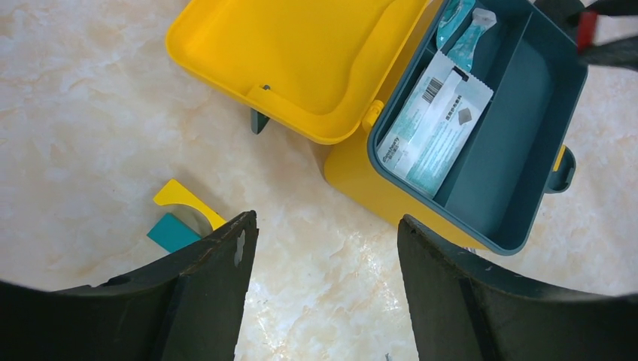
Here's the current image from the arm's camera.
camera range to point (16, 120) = 271 millimetres.
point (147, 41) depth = 308 millimetres.
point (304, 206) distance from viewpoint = 338 millimetres.
